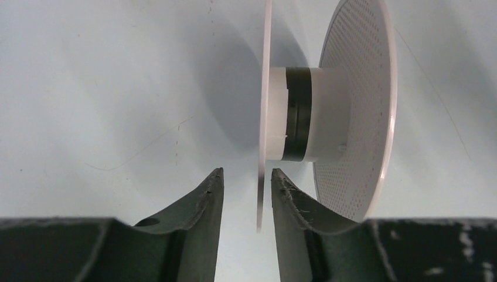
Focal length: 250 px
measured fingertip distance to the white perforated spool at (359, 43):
109 mm
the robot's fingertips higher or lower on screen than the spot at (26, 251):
higher
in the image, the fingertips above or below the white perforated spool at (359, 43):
below
